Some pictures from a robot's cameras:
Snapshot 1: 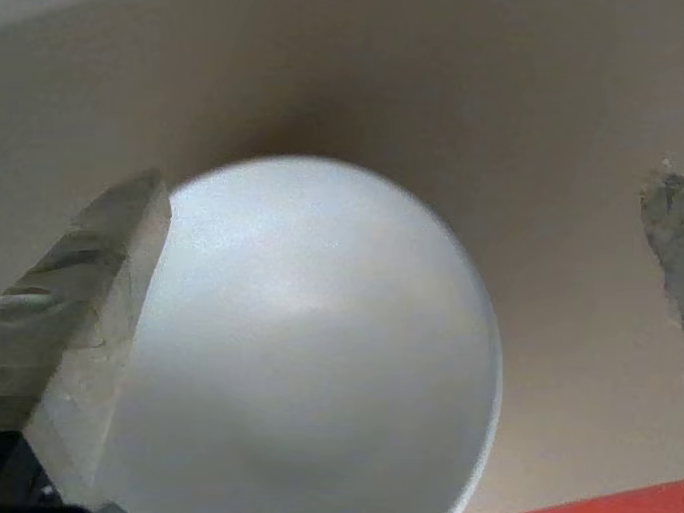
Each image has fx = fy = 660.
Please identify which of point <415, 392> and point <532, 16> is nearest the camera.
point <415, 392>

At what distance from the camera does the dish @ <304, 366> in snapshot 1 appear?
approximately 7.9 inches

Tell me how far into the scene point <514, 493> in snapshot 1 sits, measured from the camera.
approximately 8.0 inches

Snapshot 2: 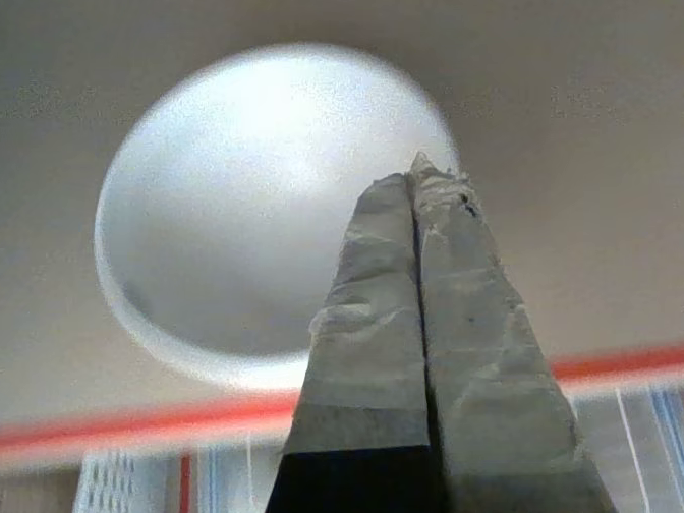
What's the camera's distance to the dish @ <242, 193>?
approximately 10.2 inches

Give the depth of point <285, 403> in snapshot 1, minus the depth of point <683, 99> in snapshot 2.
-3.2 inches

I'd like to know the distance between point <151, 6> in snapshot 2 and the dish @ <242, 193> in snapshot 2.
approximately 6.2 inches

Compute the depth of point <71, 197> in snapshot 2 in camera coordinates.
approximately 11.9 inches

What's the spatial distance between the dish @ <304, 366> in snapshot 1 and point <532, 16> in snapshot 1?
approximately 7.0 inches

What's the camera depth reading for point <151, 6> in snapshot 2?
approximately 13.8 inches

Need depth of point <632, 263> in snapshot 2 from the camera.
approximately 9.8 inches

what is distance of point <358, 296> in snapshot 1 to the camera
approximately 7.9 inches

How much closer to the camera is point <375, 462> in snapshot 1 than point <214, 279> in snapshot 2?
2.0 inches

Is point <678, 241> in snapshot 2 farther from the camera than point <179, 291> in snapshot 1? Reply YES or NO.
YES

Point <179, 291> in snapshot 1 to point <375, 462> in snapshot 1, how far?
approximately 3.1 inches

